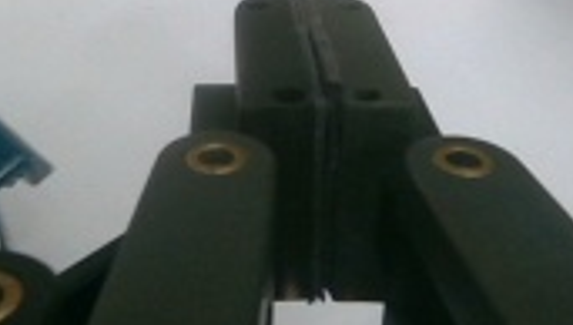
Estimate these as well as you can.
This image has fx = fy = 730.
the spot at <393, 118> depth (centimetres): 8.7
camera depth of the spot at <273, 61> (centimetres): 9.6
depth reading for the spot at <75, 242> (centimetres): 15.4
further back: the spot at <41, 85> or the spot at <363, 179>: spot at <41, 85>
